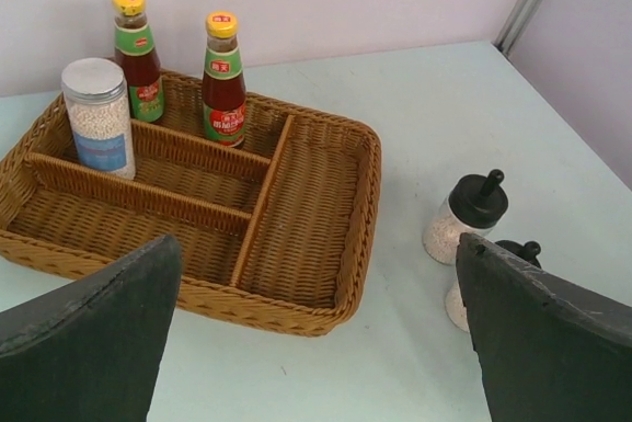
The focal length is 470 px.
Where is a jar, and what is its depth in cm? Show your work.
Position in the image: (93, 77)
Endpoints: (90, 59), (104, 171)
Span in pixels = √((104 − 90)² + (171 − 59)²) = 113 px
Actual span ≈ 12.0 cm
Depth = focal length × actual span / span in pixels = 470 × 12.0 / 113 = 49.9 cm
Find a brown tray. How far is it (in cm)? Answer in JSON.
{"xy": [264, 206], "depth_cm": 54.0}
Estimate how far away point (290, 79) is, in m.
0.761
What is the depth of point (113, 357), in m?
0.101
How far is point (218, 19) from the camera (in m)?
0.491
